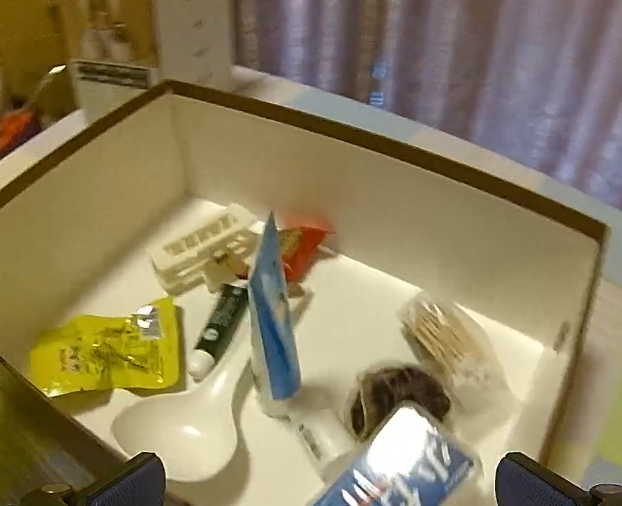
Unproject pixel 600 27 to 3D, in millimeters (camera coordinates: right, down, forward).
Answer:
(695, -583, 1058)

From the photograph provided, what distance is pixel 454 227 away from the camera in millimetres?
334

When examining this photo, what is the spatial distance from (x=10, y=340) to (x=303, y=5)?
54.90 inches

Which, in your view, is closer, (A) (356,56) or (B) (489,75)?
(B) (489,75)

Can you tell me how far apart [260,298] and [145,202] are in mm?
240

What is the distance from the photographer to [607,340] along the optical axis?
14.09 inches

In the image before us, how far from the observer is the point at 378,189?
0.352m

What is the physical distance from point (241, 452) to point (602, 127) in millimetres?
1304

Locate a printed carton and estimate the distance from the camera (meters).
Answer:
(149, 30), 0.444 meters

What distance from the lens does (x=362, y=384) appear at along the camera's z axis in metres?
0.289

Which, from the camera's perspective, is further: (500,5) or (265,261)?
(500,5)

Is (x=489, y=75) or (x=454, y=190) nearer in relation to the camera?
(x=454, y=190)

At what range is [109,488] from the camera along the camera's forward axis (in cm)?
9.5

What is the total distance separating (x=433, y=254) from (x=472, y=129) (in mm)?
1253

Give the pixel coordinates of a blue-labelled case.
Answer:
(394,502)

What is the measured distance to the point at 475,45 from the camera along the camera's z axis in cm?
131.0

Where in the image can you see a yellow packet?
(104, 355)

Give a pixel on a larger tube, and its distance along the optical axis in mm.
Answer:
(275, 323), 246 mm

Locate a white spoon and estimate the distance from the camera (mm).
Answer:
(188, 421), 291 mm

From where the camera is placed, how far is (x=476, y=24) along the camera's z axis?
1.270 meters

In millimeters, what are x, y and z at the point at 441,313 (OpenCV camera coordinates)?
(86, 39, 337)

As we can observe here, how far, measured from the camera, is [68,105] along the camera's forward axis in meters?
1.150
